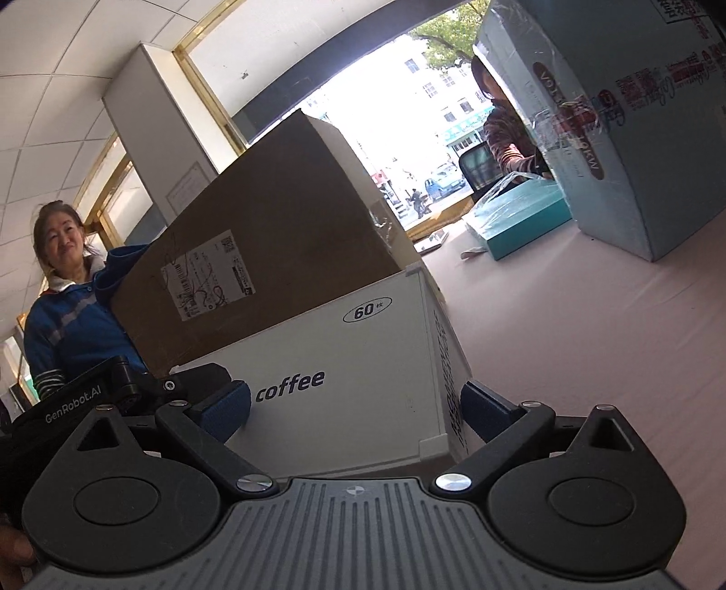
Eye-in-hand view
depth from camera for point (x=513, y=189)
(in m) Tell me briefly.
=> From where the picture was taken, point (x=513, y=189) is about 0.64 metres away.
Okay, how far behind point (x=331, y=203) does point (x=412, y=187) sit in m? Tell me briefly.
=> Relative to point (x=331, y=203), point (x=412, y=187) is further back by 2.96 metres.
Give me the direct distance from point (x=412, y=187) to point (x=174, y=334). (in m) Tell me briefly.
=> The distance from point (x=412, y=187) to point (x=174, y=334) is 3.22 metres.
Please tell me the depth of point (x=404, y=75) as seen from the camera. (in m) Tell me briefly.
=> Point (x=404, y=75) sits 2.85 metres from the camera.
How far off is point (x=415, y=23) from whoever took this picture in m? Tell me briefly.
=> The distance from the camera to point (x=415, y=23) is 2.54 metres.
Report the depth value at point (x=174, y=334). (in m) Tell me briefly.
=> The distance between the lens and point (x=174, y=334) is 0.42 metres.
